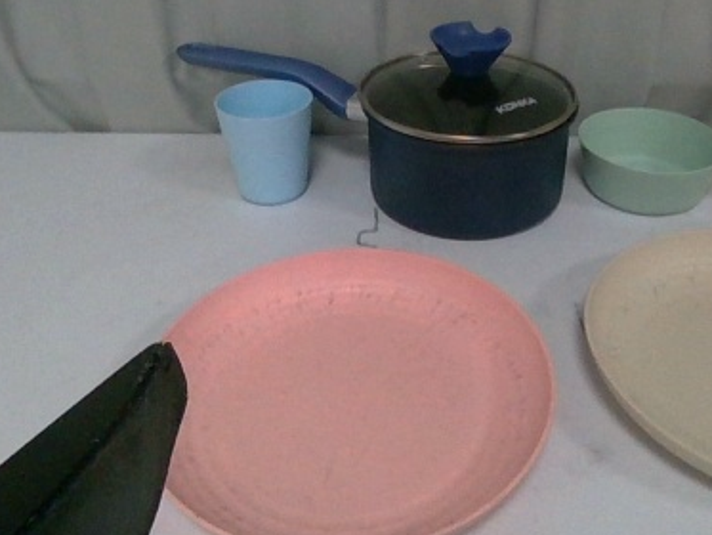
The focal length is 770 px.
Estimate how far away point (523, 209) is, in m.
0.579
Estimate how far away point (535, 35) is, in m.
0.653
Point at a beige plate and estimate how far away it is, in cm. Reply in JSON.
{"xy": [705, 321], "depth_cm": 49.2}
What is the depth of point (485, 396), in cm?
43.6
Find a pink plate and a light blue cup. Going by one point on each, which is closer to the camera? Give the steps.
Pink plate: at (371, 407), depth ≈ 43.2 cm
Light blue cup: at (264, 113), depth ≈ 63.1 cm
Depths: 43.2 < 63.1
Closer: pink plate
